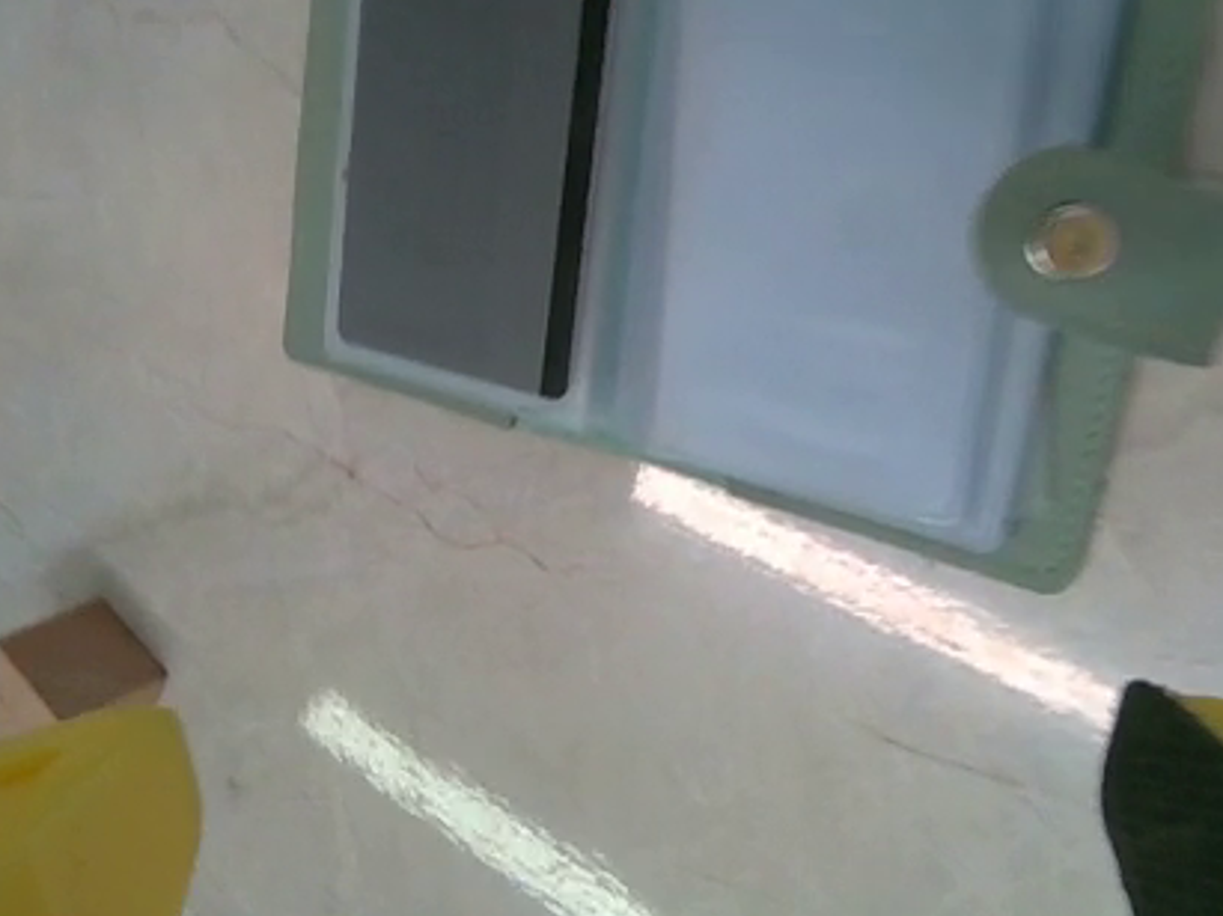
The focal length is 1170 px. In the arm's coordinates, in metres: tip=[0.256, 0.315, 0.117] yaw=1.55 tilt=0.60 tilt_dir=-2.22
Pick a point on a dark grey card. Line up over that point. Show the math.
Dark grey card: at (468, 141)
Where the gripper would land: (960, 483)
Offset right in the picture ≈ -0.087 m
Offset up in the picture ≈ 0.053 m
Picture right, in the arm's axes = (cos(yaw), sin(yaw)) = (cos(1.55), sin(1.55)) = (0.021, 1.000)
Picture up, in the arm's axes = (-sin(yaw), cos(yaw)) = (-1.000, 0.021)
Move = offset right * picture right + offset up * picture up = -0.087 * (0.021, 1.000) + 0.053 * (-1.000, 0.021) = (-0.055, -0.086) m
Target = tip + move = (0.256, 0.315) + (-0.055, -0.086) = (0.201, 0.229) m
Distance to move = sqrt((-0.055)^2 + (-0.086)^2) = 0.102 m
Lined up before moving (within 0.02 m)? 0.102 >= 0.02, so no
